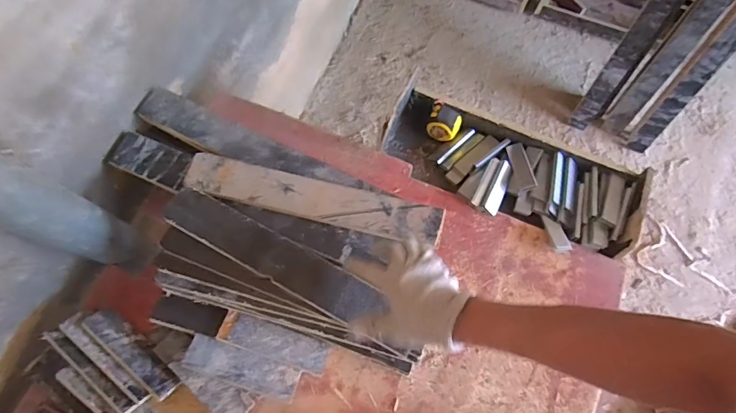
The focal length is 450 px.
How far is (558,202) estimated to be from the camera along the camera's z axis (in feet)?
2.552

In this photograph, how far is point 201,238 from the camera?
0.640 m

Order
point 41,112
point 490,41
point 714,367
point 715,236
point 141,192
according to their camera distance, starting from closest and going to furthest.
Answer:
point 714,367
point 41,112
point 141,192
point 715,236
point 490,41

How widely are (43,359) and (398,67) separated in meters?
1.257

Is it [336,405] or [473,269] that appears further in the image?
[473,269]

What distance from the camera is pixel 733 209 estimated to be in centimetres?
147.1

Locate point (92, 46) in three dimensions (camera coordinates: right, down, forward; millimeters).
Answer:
(-381, -221, 622)

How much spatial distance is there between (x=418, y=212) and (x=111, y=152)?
499 millimetres

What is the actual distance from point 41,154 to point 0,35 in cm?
17.0

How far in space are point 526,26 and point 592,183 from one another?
107.1 centimetres

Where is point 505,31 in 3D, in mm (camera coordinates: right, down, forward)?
(502, -639, 1650)

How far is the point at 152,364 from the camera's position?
0.673m

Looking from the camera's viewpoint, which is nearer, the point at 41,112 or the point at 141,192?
the point at 41,112

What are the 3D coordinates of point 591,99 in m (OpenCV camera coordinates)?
(0.713, -0.342, 1.447)

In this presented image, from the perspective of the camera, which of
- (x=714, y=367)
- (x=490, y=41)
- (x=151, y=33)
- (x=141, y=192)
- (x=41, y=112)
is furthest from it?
(x=490, y=41)

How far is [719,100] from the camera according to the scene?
1565mm

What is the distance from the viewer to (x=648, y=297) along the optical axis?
138.4cm

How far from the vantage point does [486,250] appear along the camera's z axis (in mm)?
763

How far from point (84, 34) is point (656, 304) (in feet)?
5.144

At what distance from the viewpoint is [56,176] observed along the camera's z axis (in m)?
0.647

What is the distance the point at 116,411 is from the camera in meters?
0.643

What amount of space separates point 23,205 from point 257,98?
675 mm

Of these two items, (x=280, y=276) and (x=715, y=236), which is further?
(x=715, y=236)
